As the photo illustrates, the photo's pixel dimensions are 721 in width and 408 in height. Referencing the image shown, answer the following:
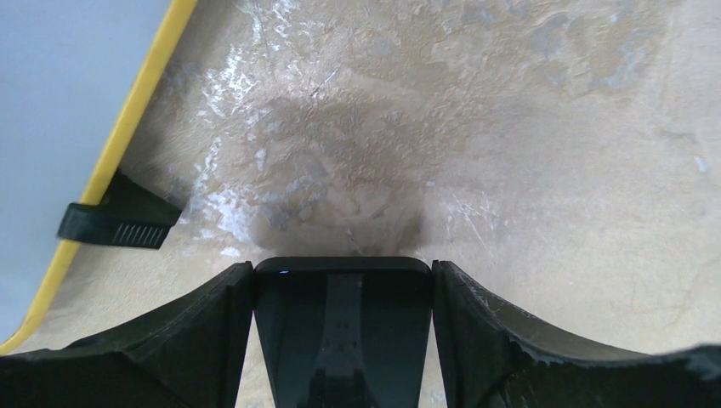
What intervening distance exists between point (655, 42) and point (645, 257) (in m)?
0.094

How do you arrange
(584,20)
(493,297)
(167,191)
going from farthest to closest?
1. (167,191)
2. (584,20)
3. (493,297)

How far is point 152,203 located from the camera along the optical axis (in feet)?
0.451

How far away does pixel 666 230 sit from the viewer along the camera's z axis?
6.45 inches

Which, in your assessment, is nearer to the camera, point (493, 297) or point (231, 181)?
point (493, 297)

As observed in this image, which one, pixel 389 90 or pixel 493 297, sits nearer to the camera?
pixel 493 297

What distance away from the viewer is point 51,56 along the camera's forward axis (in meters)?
0.091

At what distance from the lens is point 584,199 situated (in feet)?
0.515

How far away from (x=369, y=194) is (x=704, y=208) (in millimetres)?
149

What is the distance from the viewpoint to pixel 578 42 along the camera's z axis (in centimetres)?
13.3

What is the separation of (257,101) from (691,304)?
226 millimetres

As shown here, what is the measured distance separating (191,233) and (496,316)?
0.130 meters

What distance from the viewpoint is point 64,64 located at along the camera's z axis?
3.69 inches

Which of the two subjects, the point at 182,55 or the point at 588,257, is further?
the point at 588,257

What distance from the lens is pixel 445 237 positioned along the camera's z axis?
6.40 inches

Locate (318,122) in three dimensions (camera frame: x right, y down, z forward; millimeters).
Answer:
(-18, -33, 142)

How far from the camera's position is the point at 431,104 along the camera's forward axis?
140mm

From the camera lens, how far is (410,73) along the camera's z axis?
5.35 inches

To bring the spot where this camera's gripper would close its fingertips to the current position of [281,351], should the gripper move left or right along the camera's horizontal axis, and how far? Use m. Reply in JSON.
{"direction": "left", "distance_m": 0.027}

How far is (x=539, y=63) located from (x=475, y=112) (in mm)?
29

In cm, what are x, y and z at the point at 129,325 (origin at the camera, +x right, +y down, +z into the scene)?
(-5.4, 2.7, 8.3)

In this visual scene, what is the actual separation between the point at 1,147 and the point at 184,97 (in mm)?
56

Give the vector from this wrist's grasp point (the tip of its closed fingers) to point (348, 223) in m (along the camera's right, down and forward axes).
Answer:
(0.000, -0.018, 0.011)

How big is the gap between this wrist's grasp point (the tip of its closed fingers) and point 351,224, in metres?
0.021

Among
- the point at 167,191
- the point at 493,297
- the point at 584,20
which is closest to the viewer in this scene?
the point at 493,297

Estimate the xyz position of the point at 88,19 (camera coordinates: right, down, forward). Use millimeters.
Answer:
(-70, -47, 91)

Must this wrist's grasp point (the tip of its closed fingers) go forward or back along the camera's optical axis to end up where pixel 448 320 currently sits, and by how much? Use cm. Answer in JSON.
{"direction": "back", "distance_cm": 3.2}
